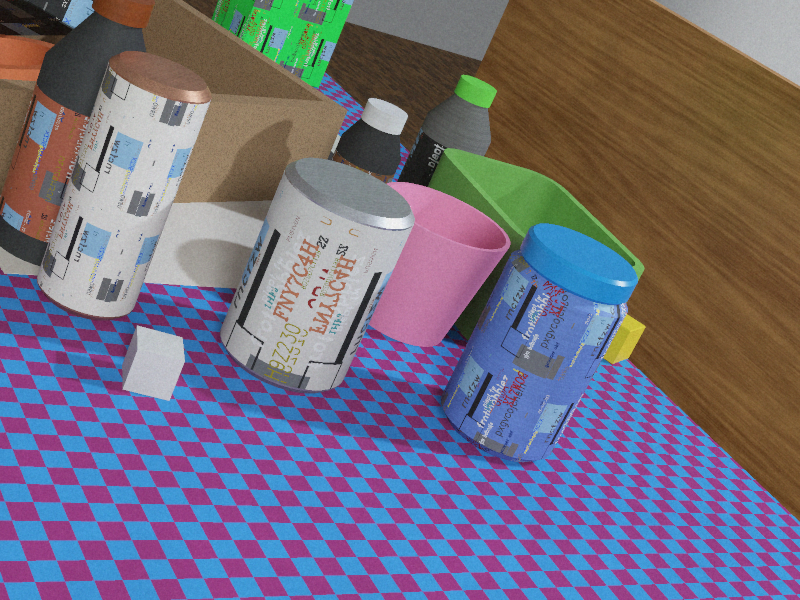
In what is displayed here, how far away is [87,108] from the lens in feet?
2.173

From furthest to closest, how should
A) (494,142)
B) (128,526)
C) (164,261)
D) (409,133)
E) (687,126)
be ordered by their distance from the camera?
(409,133)
(494,142)
(687,126)
(164,261)
(128,526)

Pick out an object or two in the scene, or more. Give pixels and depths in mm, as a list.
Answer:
- can (122,185): 633 mm

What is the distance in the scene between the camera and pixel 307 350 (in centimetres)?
67.4

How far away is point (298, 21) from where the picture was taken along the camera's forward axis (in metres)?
1.204

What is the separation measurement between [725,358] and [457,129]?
38.3 cm

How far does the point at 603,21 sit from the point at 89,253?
33.53 inches

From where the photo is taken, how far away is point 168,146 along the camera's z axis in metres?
0.631

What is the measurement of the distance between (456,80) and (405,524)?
5.628 meters

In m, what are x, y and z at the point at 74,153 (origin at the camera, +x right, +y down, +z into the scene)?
(-0.171, -0.077, 0.672)

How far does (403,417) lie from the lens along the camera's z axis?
715mm

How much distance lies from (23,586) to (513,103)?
3.547ft

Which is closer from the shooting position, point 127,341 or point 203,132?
point 127,341

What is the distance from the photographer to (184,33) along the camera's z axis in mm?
1012

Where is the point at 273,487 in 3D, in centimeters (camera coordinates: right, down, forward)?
(-5.9, 8.8, 60.0)

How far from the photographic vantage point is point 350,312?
0.672 m

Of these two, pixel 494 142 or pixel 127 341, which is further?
pixel 494 142

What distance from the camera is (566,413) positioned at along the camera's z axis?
71.3cm
